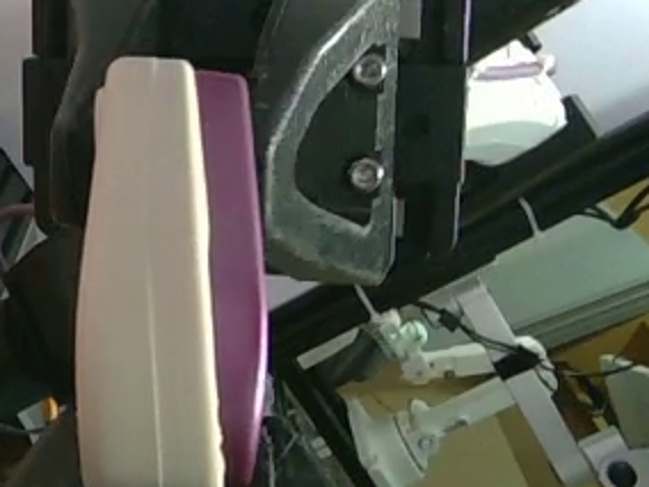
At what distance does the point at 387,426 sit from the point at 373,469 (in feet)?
0.232

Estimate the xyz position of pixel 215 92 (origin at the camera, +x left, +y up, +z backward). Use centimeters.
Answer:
(1.3, 1.8, -10.7)

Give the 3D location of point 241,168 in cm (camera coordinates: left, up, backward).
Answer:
(1.0, 0.9, -10.2)

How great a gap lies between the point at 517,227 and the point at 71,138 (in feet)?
2.325

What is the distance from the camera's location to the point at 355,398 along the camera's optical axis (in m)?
1.480

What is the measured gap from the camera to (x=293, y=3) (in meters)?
0.165

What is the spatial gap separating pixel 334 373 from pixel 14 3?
2.891 ft

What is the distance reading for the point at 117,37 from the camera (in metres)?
0.152

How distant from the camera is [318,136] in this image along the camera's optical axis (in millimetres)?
181

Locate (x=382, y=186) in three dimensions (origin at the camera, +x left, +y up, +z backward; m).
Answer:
(-0.011, 0.012, -0.186)

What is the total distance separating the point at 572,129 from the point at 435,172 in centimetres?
37.9

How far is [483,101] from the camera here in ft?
1.496

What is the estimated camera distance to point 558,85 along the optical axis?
79.1 centimetres

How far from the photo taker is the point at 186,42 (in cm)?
19.1

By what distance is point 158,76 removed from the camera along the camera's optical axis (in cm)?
9.4

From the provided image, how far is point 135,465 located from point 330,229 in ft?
0.309

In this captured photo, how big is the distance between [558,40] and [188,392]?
74.7 centimetres

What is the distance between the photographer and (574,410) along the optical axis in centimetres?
90.6
